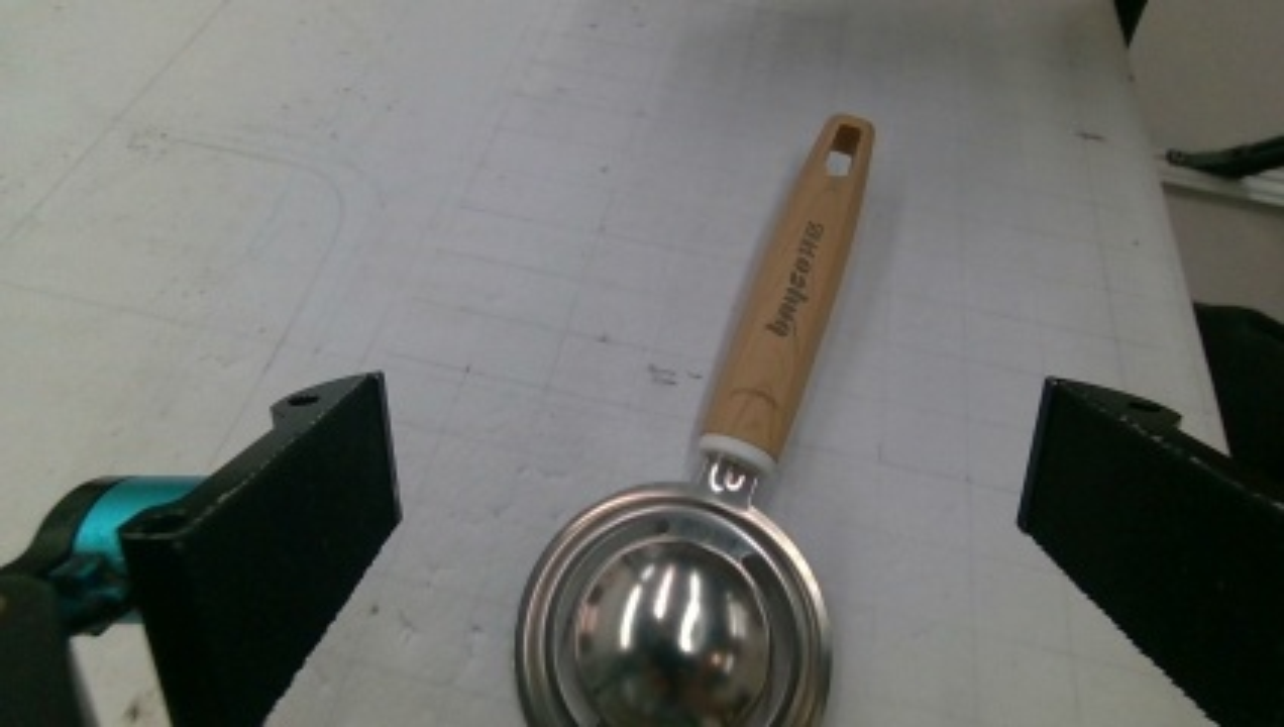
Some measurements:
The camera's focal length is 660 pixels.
I'm about to grab the handle. How wide is it?
[a] 3.2 cm
[b] 2.1 cm

b

distance camera the handle
[a] 4.8 cm
[b] 9.1 cm
[c] 2.6 cm
[d] 17.2 cm

d

